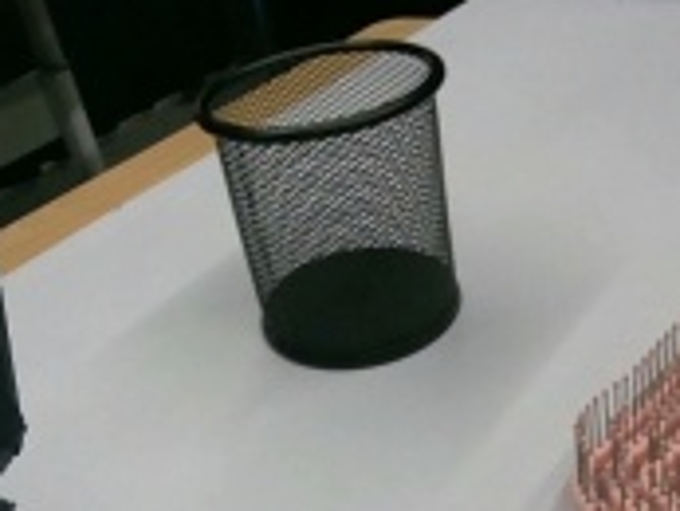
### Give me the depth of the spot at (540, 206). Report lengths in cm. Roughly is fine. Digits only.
41

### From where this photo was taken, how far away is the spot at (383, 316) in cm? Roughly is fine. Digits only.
32

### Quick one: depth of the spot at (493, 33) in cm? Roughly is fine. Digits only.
66

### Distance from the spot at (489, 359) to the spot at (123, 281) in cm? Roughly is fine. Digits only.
19

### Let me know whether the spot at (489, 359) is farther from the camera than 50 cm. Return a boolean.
False

